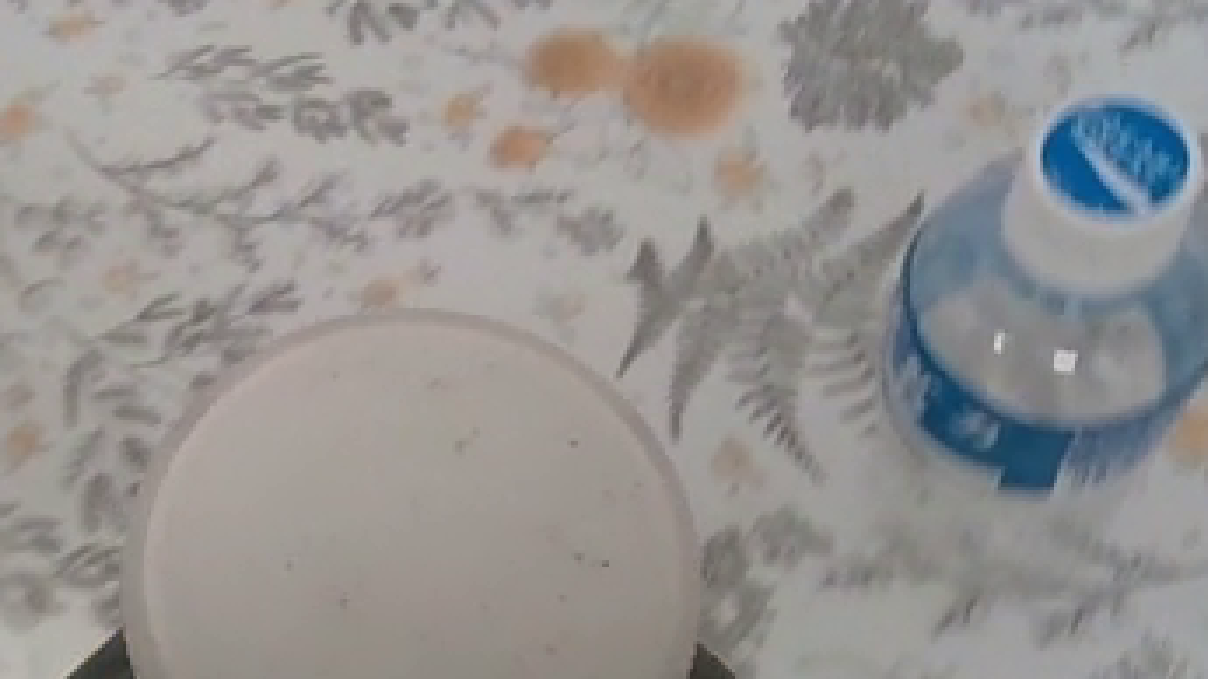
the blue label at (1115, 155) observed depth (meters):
0.24
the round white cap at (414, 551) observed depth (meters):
0.10
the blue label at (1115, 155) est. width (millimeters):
24
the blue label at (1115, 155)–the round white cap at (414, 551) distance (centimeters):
20
